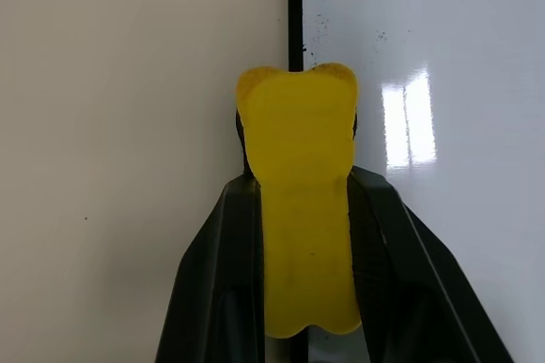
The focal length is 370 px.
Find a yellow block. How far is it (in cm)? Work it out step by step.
Pixel: (298, 116)
Edges: (295, 73), (310, 325)
Size in the image = sqrt((310 - 295)^2 + (325 - 73)^2) = 252 px
Physical size: about 5.9 cm
Distance = focal length * physical size / size in the image = 370 * 5.9 / 252 = 8.7 cm
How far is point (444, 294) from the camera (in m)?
0.060
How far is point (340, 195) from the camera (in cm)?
8.5
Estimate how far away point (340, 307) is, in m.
0.081
